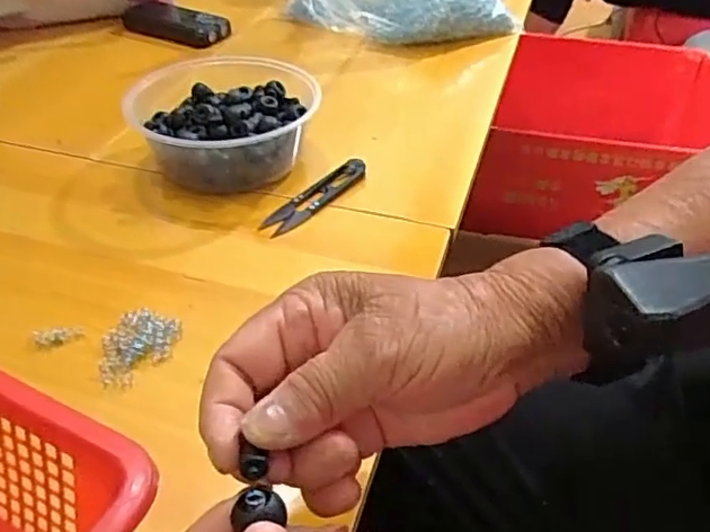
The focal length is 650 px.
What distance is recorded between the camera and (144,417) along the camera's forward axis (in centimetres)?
33.6

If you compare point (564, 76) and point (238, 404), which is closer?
point (238, 404)

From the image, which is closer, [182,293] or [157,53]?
[182,293]

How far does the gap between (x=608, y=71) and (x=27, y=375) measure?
106.0 cm

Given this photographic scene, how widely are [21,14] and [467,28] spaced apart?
468 mm

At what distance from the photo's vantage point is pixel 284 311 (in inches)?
9.77

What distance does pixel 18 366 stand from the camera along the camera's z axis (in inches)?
14.18

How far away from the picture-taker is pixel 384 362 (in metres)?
0.226

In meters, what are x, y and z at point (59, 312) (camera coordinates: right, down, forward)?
(-0.178, 0.028, 0.394)

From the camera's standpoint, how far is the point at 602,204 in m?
0.889

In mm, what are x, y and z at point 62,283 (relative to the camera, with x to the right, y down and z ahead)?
(-184, 11, 412)

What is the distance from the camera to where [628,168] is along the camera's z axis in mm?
849

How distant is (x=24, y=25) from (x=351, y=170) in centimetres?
43.0

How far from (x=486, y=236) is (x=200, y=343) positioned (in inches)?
24.24

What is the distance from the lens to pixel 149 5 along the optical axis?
0.722 metres

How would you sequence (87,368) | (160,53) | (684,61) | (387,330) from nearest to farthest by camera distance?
(387,330), (87,368), (160,53), (684,61)

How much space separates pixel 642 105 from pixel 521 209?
427 millimetres

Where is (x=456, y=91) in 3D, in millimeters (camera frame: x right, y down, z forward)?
(115, -196, 735)

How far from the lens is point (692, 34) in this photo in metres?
1.307

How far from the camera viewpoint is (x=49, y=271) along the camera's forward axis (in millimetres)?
418

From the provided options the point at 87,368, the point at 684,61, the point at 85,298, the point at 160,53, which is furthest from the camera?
the point at 684,61

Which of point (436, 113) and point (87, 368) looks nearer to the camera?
point (87, 368)

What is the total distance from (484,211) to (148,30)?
1.588 feet
